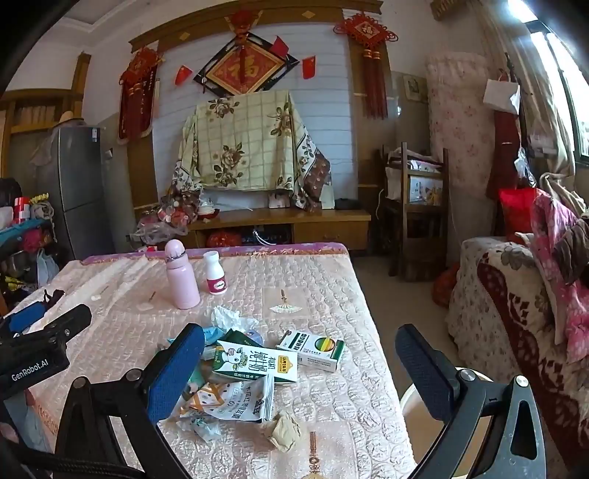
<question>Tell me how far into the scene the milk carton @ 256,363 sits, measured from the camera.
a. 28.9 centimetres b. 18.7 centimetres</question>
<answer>a.</answer>
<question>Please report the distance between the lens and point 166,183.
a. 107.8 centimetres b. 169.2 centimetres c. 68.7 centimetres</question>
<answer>b.</answer>
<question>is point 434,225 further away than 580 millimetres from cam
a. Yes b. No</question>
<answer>a.</answer>
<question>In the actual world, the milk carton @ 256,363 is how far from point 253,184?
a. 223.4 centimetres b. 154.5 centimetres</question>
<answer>b.</answer>
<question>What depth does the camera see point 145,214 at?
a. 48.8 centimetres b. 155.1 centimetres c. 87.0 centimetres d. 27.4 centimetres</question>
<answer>b.</answer>
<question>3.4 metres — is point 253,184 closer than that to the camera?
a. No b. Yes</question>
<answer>b.</answer>
